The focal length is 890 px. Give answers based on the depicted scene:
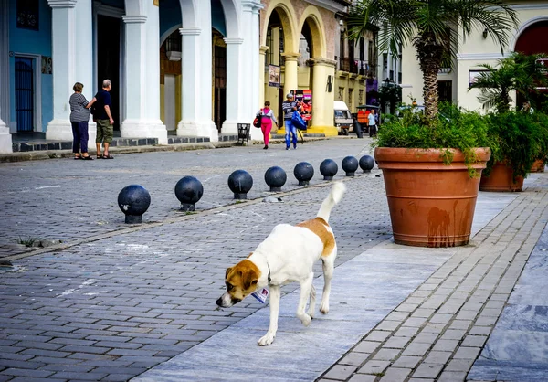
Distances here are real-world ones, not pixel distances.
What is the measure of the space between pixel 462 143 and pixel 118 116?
96.1 ft

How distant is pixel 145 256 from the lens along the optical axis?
8.01 meters

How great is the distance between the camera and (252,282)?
4.65 metres

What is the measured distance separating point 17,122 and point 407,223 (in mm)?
23024

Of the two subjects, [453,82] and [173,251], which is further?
[453,82]

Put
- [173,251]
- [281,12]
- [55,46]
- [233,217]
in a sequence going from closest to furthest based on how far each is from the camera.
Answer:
1. [173,251]
2. [233,217]
3. [55,46]
4. [281,12]

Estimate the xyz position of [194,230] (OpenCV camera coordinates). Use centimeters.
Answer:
(-86, 43, 973)

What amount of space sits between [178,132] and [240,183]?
20728 millimetres

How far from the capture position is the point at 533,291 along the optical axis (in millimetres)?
6352

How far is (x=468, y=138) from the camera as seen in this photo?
852 centimetres

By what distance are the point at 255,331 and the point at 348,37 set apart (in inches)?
245

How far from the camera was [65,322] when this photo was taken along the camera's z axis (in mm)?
5516

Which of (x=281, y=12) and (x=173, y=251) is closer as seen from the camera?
(x=173, y=251)

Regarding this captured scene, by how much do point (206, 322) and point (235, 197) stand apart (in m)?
7.63

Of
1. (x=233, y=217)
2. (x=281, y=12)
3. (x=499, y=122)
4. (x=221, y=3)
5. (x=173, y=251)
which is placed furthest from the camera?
(x=281, y=12)

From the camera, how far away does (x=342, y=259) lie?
25.9 ft

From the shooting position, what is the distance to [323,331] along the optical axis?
17.2 ft

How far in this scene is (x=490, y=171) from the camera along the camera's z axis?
14.3 m

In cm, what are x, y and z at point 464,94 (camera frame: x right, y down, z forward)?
(778, -394, 3644)

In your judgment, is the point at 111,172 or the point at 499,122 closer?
the point at 499,122

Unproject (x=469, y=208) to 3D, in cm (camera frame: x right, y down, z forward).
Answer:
(191, 17, 870)

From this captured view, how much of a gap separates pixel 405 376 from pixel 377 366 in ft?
0.73

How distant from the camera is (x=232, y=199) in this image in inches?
516
